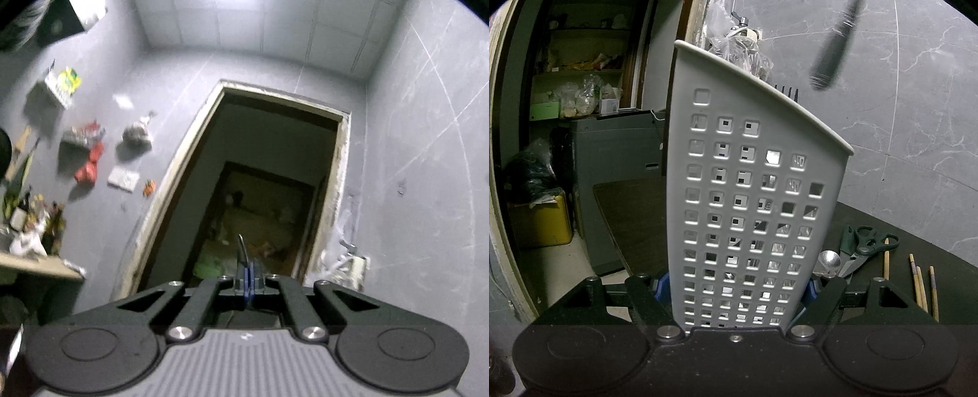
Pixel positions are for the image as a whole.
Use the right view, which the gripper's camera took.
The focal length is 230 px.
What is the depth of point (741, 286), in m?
0.11
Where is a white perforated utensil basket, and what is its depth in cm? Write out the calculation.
Pixel: (751, 196)
Opposite edges: (666, 184), (838, 194)
Apparent size = sqrt((838 - 666)^2 + (194 - 184)^2) = 172 px
True size: about 6.9 cm
Distance from the camera = focal length * true size / apparent size = 230 * 6.9 / 172 = 9.2 cm
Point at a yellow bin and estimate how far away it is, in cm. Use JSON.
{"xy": [540, 226], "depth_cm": 111.6}
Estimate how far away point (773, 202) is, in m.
0.09
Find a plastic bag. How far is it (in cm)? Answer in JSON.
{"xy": [737, 51], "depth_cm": 47.3}
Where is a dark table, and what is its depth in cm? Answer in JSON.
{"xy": [900, 269], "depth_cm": 25.5}
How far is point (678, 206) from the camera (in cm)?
9.2
